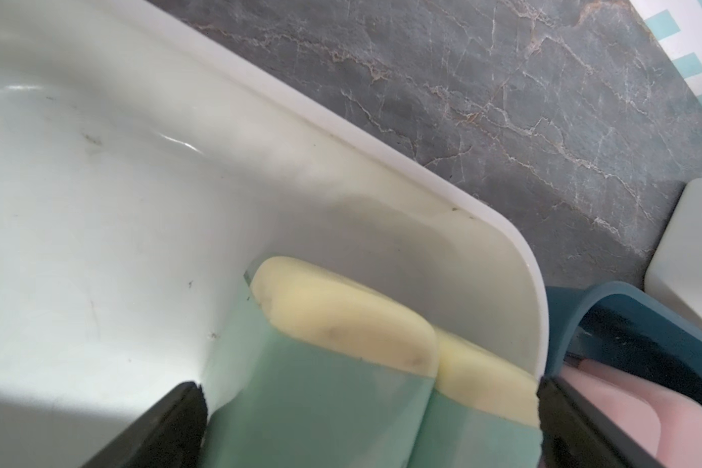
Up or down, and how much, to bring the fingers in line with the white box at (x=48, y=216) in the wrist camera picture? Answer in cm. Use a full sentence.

The tool-frame vertical offset from the gripper line to the white box at (x=48, y=216) comes out to 3.4 cm up.

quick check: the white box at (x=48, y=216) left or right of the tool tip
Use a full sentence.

To center on the white box at (x=48, y=216), the arm must translate left.

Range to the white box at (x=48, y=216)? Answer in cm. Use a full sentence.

The distance between the camera and the white box at (x=48, y=216) comes out to 12.1 cm.

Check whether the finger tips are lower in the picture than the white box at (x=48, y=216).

Yes.

